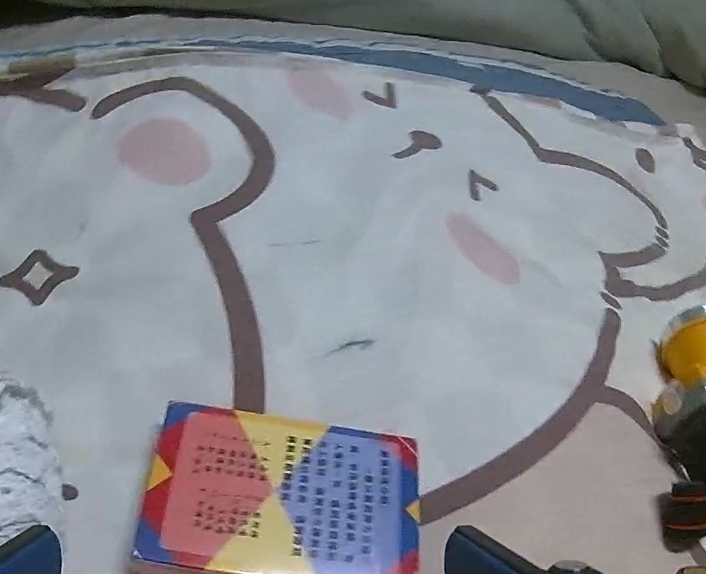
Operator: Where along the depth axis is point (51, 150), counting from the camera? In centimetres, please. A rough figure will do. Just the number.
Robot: 27
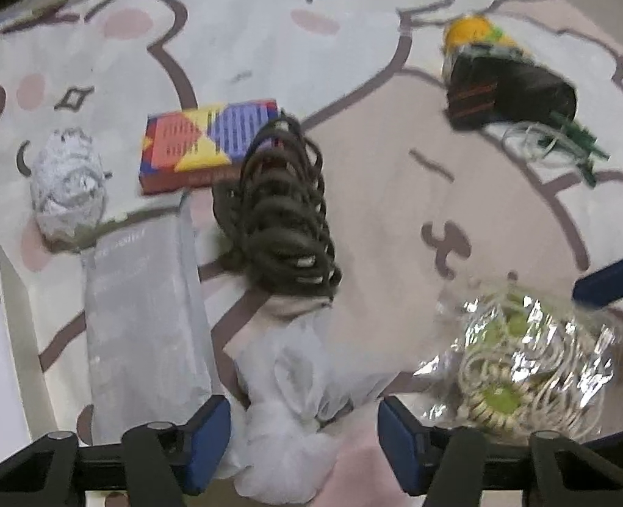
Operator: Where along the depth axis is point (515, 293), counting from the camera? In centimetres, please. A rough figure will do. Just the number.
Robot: 22
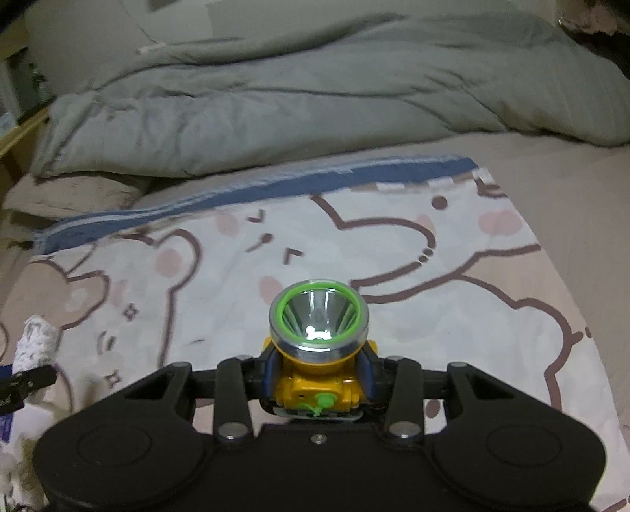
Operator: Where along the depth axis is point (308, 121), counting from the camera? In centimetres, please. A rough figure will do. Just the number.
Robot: 51
